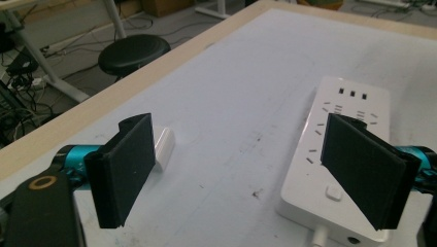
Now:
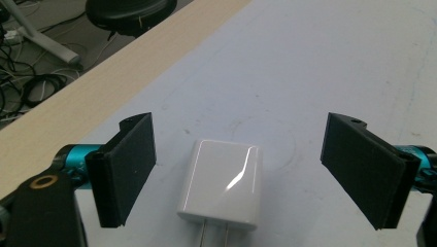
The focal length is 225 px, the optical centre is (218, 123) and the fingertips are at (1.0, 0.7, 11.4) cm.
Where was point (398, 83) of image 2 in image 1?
[275, 100]
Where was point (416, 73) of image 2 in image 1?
[288, 94]
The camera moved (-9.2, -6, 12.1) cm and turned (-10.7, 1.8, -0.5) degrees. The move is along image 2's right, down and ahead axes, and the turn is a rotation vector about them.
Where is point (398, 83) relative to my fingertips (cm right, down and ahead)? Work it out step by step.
Match in image 1: (275, 100)
Lens distortion: small
Without the rotation = (275, 100) rotated by (10.7, -1.8, 0.5) degrees = (270, 57)
Disparity in x = 270 − 398 = -128 px
Pixels from centre = 270 − 218 = 52 px
Depth = (focal length × move right − pixels from centre × move ahead) ÷ disparity = (225 × (-9.2) − 52 × 12.1) ÷ (-128) = (-2070 − 629.2) ÷ (-128) = -2699.2 ÷ (-128) = 21.1 cm
Right of the camera ≈ 17.1 cm
Down from the camera ≈ -3.8 cm
Offset = (right, down, depth) − fingertips = (17.1, -3.8, 21.1) − (1.0, 0.7, 11.4) = (16.1, -4.5, 9.7) cm
Is that point where the fingertips would close? no
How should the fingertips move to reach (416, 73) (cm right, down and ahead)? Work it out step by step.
Match in image 1: (288, 94)
Lens distortion: small
Without the rotation = (288, 94) rotated by (10.7, -1.8, 0.5) degrees = (284, 51)
Disparity in x = 284 − 416 = -132 px
Pixels from centre = 284 − 218 = 66 px
Depth = (focal length × move right − pixels from centre × move ahead) ÷ disparity = (225 × (-9.2) − 66 × 12.1) ÷ (-132) = (-2070 − 798.6) ÷ (-132) = -2868.6 ÷ (-132) = 21.7 cm
Right of the camera ≈ 19.4 cm
Down from the camera ≈ -4.9 cm
Offset = (right, down, depth) − fingertips = (19.4, -4.9, 21.7) − (1.0, 0.7, 11.4) = (18.4, -5.6, 10.3) cm
Is that point where the fingertips would close? no
